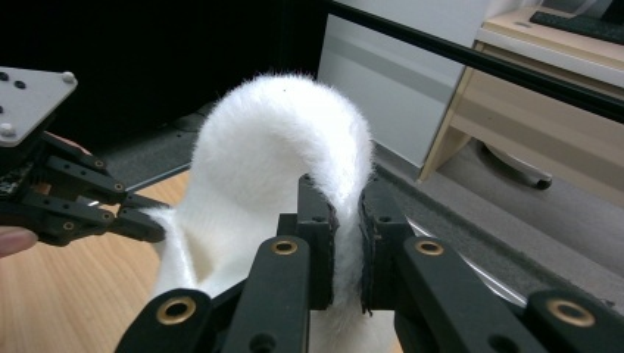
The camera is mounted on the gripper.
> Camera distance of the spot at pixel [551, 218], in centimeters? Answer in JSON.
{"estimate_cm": 142.5}
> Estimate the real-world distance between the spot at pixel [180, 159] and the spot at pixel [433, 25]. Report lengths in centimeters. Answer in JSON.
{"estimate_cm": 120.1}
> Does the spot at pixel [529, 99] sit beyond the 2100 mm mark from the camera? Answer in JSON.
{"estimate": false}
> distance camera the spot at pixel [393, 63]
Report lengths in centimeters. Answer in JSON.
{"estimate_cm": 138.4}
